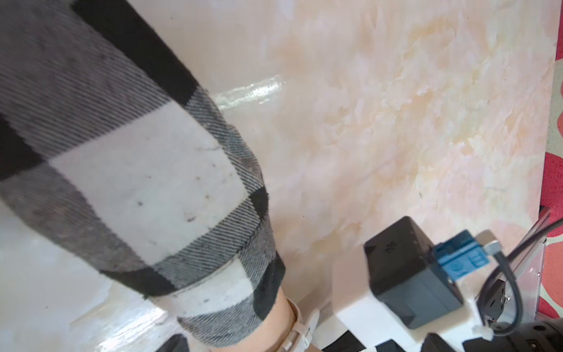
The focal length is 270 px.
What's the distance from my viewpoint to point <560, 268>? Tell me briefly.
Maybe 48.1 cm.
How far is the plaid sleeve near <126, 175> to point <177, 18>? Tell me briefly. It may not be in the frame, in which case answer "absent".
Roughly 8.7 cm in a straight line.
